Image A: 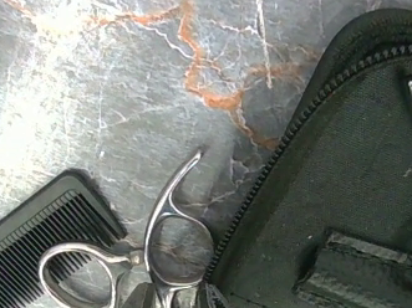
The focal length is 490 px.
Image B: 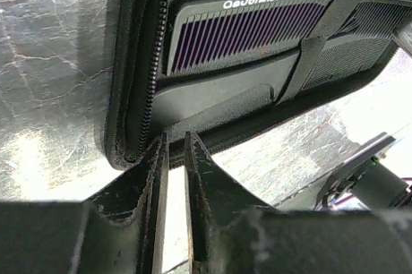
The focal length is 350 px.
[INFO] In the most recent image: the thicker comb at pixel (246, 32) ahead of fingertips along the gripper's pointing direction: 1.1 inches
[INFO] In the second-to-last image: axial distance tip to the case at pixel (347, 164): 0.6 inches
